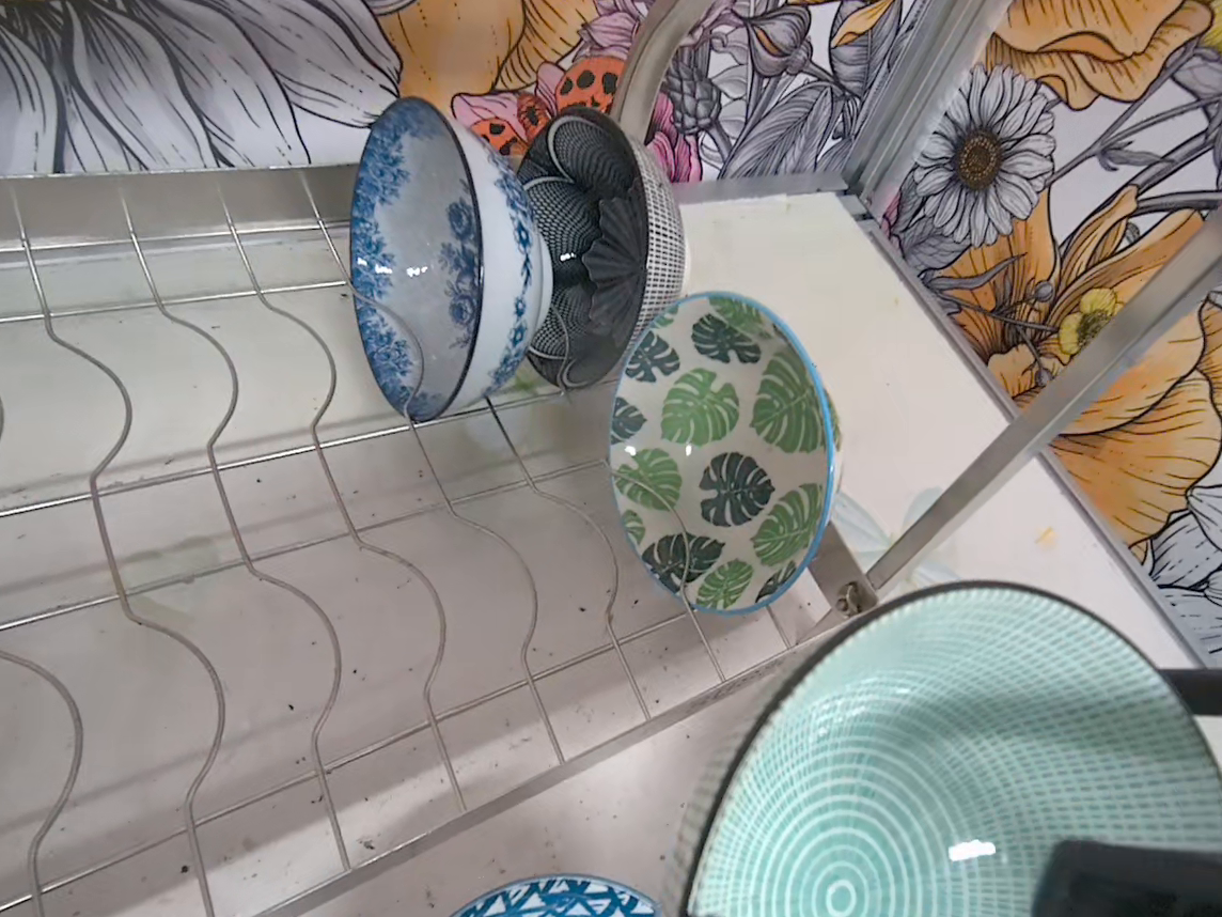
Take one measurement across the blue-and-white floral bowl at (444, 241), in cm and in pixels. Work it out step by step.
Real size ≈ 12.0 cm
Opposite edges: (384, 112), (489, 392)
Apparent size = √((489 − 384)² + (392 − 112)²) = 299 px
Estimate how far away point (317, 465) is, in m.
0.29
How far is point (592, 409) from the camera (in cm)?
35.4
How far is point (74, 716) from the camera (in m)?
0.23
